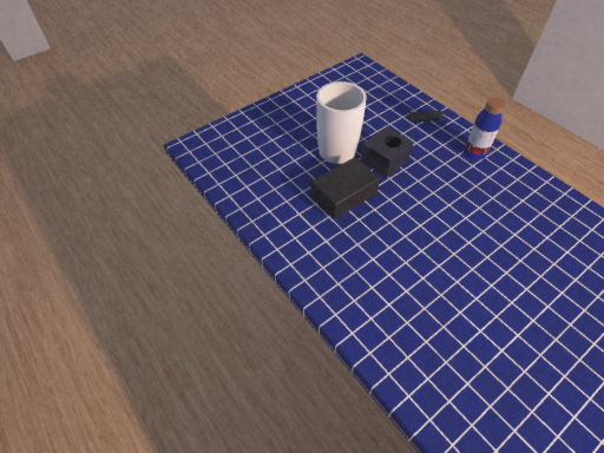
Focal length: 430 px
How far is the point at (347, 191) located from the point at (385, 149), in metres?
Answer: about 0.122 m
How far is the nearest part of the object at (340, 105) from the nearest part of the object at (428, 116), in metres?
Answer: about 0.141 m
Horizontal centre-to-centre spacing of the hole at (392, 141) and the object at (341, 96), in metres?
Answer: about 0.100 m
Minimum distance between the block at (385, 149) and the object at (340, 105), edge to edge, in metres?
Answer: about 0.012 m
